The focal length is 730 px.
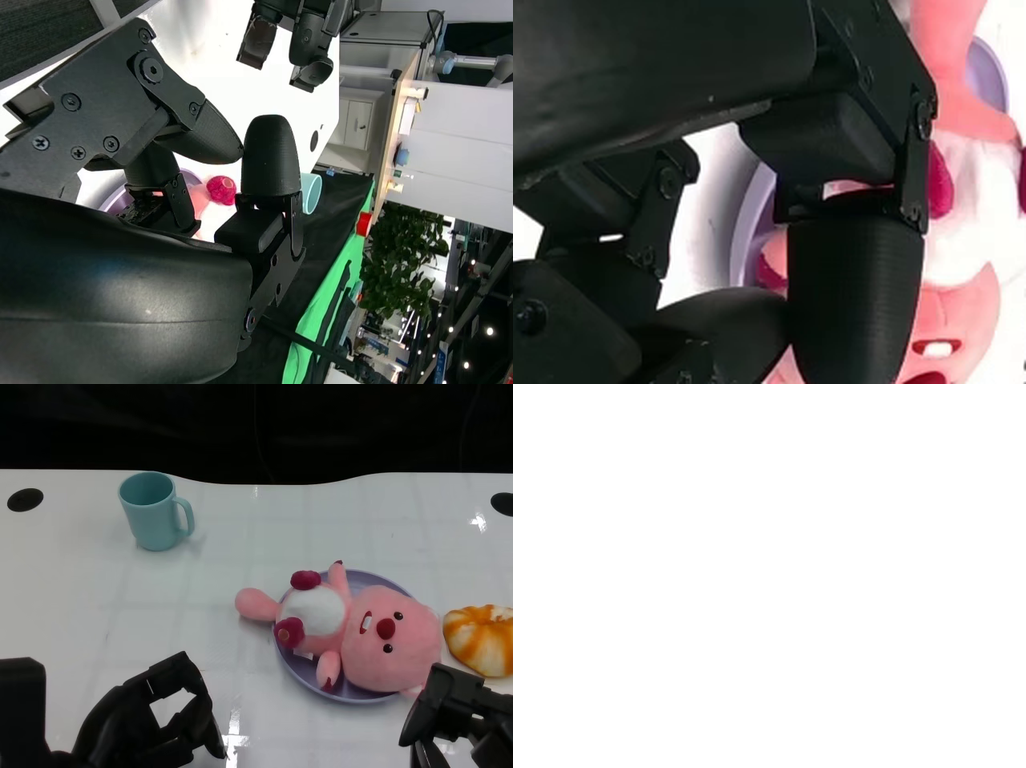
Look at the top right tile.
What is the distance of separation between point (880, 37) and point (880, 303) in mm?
48

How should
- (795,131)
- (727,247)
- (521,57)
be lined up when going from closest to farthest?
(521,57), (795,131), (727,247)

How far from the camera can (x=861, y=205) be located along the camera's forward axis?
13.8 cm

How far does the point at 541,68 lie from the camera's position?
0.220 feet

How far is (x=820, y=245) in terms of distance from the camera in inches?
5.47

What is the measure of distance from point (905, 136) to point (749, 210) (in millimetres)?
191

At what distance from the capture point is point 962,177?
0.281 metres

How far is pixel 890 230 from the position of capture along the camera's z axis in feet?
0.439

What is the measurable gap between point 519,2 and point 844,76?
0.214 ft

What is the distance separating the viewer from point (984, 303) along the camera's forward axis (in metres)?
0.330

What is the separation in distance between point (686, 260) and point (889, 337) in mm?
217

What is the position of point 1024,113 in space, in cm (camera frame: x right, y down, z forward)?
(17.5, -5.4, 49.3)

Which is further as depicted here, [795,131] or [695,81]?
[795,131]

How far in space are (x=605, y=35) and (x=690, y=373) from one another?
0.057 meters

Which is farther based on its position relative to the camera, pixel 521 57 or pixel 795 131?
pixel 795 131

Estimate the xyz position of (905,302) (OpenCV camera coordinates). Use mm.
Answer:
(27, 22, 139)

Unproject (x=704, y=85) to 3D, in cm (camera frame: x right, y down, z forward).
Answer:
(-0.7, -1.1, 8.2)

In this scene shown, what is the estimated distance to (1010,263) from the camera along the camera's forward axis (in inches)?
24.36

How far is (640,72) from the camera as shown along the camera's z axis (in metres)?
0.075

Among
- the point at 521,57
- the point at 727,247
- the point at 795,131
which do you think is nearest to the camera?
the point at 521,57

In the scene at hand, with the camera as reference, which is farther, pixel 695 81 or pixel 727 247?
pixel 727 247

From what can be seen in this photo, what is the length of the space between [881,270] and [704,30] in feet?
0.219

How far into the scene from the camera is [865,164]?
13.0 centimetres
